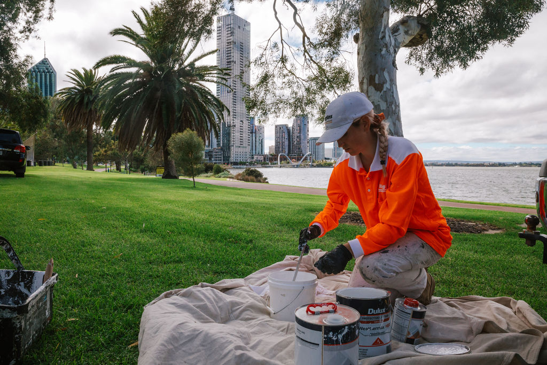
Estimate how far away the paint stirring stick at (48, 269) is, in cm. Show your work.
Edge pixels: (52, 258), (45, 281)
True size ≈ 17.2 cm
Size in the image = √((52 − 45)² + (281 − 258)²) = 24 px
Focal length ≈ 350 px
Distance from the camera = focal length × true size ÷ size in the image = 350 × 17.2 ÷ 24 = 250.8 cm
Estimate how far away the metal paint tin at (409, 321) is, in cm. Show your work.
Edge pixels: (412, 299), (403, 342)
True size ≈ 28.9 cm
Size in the image = √((412 − 403)² + (342 − 299)²) = 44 px
Distance from the camera = focal length × true size ÷ size in the image = 350 × 28.9 ÷ 44 = 229.9 cm
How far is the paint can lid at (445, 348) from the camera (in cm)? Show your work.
Edge pixels: (414, 349), (470, 349)
True size ≈ 33.6 cm
Size in the image = 470 − 414 = 56 px
Distance from the camera = focal length × true size ÷ size in the image = 350 × 33.6 ÷ 56 = 210.0 cm
